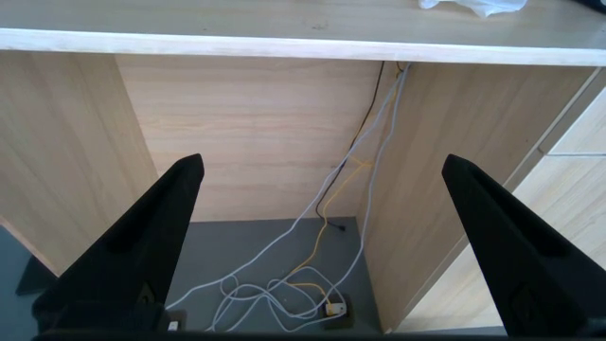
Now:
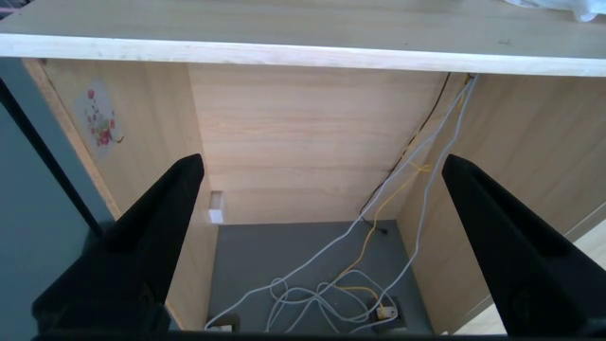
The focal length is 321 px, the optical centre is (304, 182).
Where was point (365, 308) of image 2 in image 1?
[313, 304]
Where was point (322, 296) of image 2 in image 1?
[271, 292]
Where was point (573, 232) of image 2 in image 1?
hidden
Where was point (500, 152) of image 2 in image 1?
[424, 145]
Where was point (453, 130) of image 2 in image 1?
[391, 125]
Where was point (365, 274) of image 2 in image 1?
[317, 270]
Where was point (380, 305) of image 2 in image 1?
[327, 301]
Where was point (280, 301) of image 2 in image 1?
[229, 298]
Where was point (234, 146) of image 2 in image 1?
[177, 142]
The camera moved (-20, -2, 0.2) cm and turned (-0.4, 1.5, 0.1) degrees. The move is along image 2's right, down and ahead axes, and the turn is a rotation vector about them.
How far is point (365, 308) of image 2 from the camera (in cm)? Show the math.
Match in image 1: (313, 304)
Lens distortion: small
With the camera's turn undone = (313, 304) rotated by (0.4, -1.5, -0.1) degrees = (305, 301)
Disparity in x = 305 - 365 = -60 px
Pixels from centre = 305 - 304 = 1 px
Depth = (focal length × move right - pixels from centre × move ahead) / disparity = (321 × (-20) - 1 × 0.2) / (-60) = (-6420 - 0.2) / (-60) = -6420.2 / (-60) = 107.0 cm
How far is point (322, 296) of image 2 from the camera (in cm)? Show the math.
Match in image 1: (271, 292)
Lens distortion: small
With the camera's turn undone = (271, 292) rotated by (0.4, -1.5, -0.1) degrees = (263, 290)
Disparity in x = 263 - 322 = -59 px
Pixels from centre = 263 - 304 = -41 px
Depth = (focal length × move right - pixels from centre × move ahead) / disparity = (321 × (-20) - (-41) × 0.2) / (-59) = (-6420 - (-8.2)) / (-59) = -6411.8 / (-59) = 108.7 cm
